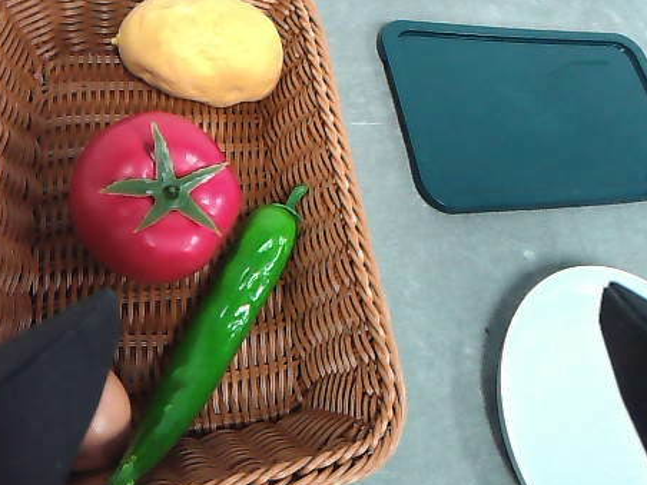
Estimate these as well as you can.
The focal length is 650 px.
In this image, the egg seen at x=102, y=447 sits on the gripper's left.
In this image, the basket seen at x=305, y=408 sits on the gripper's left.
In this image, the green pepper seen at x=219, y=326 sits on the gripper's left.
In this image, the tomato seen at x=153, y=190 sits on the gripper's left.
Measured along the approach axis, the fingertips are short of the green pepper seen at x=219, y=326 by 163 millimeters.
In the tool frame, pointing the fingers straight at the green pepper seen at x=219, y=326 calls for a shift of 71 millimeters to the left and 123 millimeters down.
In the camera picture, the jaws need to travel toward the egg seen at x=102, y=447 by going down.
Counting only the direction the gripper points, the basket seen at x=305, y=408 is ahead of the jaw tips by 164 millimeters.
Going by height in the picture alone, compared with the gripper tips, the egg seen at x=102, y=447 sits lower.
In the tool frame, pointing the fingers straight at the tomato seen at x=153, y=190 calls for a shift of 95 millimeters to the left and 50 millimeters down.
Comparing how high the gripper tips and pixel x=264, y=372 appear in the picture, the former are higher.
